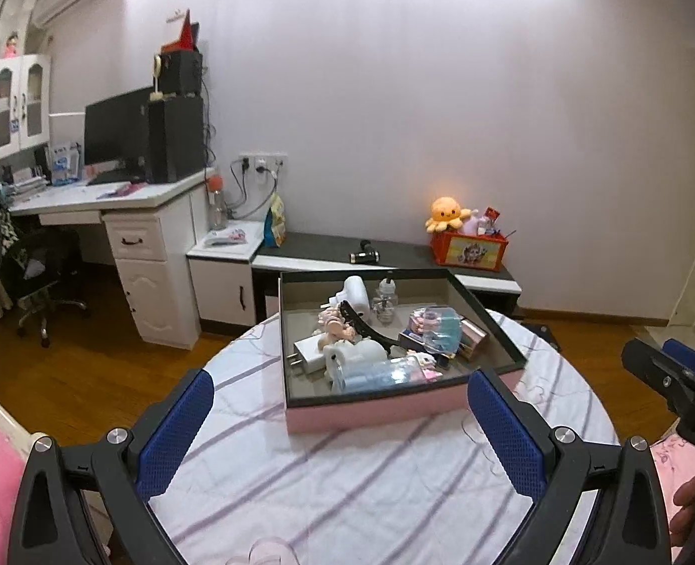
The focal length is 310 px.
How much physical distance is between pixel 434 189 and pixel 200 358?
135.1 cm

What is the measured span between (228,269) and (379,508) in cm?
115.1

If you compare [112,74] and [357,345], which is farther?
[112,74]

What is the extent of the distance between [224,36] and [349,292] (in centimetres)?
144.1

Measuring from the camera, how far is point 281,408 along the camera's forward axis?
310 mm

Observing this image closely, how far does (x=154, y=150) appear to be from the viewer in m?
1.00

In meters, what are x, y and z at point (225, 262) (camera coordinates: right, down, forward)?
(-0.503, -0.081, 1.196)

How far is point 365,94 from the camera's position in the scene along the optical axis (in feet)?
3.89

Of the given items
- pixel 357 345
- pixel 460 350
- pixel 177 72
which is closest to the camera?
pixel 357 345

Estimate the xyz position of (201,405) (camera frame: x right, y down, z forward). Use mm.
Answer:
(-51, 43, 93)

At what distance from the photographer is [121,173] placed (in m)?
1.19

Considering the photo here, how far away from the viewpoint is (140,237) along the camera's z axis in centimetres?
97.6

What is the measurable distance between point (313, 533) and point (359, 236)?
141.5cm

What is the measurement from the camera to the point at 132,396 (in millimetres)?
986

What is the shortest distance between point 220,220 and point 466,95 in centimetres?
130.7

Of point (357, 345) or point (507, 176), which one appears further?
point (507, 176)

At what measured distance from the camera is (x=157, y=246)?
39.48 inches

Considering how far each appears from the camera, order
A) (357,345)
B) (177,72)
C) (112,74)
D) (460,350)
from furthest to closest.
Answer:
(112,74) > (177,72) > (460,350) > (357,345)

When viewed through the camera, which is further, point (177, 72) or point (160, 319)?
point (160, 319)

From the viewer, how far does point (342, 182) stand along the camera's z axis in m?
1.40

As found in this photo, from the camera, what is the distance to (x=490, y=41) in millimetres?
992

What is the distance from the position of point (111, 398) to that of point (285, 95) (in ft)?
5.04

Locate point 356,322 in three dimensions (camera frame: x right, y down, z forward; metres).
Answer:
(0.011, 0.049, 0.377)
